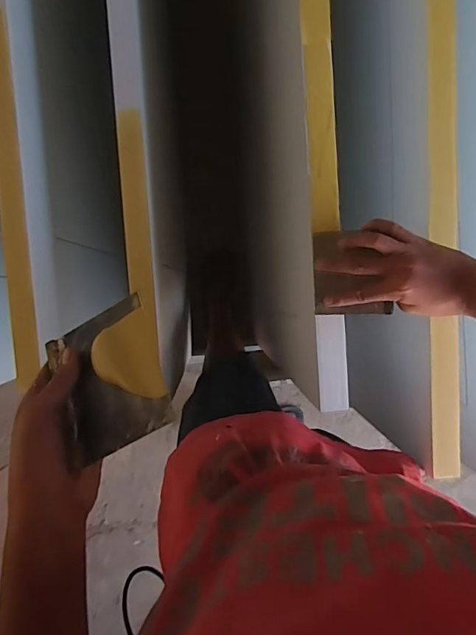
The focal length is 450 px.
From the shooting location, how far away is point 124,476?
1411 mm

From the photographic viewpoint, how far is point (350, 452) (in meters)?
0.601

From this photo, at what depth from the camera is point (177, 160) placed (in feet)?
4.282

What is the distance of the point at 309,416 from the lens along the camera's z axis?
145.6cm

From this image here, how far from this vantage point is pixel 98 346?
0.380m

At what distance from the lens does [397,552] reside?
1.020ft

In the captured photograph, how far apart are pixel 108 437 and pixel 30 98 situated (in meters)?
0.562

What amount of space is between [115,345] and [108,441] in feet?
0.253

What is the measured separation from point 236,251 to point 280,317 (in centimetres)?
58.9

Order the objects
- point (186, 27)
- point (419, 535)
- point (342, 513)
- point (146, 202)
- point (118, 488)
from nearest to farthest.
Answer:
1. point (419, 535)
2. point (342, 513)
3. point (146, 202)
4. point (186, 27)
5. point (118, 488)

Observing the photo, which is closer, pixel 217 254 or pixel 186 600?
pixel 186 600

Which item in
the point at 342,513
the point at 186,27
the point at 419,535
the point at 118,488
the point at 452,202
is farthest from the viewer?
the point at 118,488

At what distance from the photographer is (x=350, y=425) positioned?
4.809 ft

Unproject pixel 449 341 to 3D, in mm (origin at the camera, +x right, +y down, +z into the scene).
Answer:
(267, 30, 571)

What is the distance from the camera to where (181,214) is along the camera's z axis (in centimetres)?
134.3

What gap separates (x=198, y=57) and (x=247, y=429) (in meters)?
1.103

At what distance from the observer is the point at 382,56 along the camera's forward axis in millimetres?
666

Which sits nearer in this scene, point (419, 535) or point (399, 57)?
point (419, 535)

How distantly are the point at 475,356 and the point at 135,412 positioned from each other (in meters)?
0.626

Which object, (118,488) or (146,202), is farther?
(118,488)

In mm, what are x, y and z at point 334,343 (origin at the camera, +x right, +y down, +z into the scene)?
(117, 32, 551)

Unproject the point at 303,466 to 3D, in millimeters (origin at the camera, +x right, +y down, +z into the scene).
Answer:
(68, 155, 470)

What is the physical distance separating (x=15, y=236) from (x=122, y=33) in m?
0.317
